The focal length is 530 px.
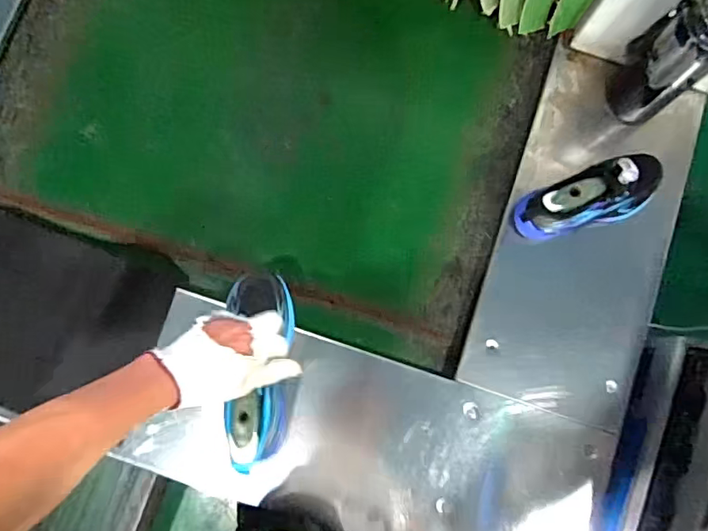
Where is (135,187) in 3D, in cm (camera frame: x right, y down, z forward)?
(-31.9, -11.4, 77.9)

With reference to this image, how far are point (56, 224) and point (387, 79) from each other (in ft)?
1.74

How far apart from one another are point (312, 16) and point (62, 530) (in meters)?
1.17

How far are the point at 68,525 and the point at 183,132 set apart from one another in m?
0.93

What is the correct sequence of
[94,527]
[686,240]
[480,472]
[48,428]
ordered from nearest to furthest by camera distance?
[48,428] < [480,472] < [94,527] < [686,240]

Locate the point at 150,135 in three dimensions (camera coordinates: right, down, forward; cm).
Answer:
(-30.2, -19.3, 79.7)

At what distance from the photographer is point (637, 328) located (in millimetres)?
728

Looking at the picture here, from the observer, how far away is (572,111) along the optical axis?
80.1cm

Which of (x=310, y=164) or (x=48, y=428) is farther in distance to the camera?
(x=310, y=164)

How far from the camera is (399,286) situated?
769 millimetres

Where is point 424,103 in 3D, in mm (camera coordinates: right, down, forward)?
(109, -249, 821)

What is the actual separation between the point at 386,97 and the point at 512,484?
1.963 ft

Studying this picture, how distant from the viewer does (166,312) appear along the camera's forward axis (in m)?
0.72

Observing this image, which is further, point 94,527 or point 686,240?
point 686,240

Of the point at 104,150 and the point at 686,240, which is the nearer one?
the point at 104,150

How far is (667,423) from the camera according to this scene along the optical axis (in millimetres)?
785

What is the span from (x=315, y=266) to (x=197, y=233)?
17.7cm

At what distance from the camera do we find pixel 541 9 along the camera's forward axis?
30.10 inches

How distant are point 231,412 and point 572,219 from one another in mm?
502

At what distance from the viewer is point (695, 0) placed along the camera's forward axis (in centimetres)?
60.4

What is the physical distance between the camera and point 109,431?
0.44 meters

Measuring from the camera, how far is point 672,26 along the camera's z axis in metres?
0.64

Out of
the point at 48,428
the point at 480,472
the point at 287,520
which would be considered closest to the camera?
the point at 48,428
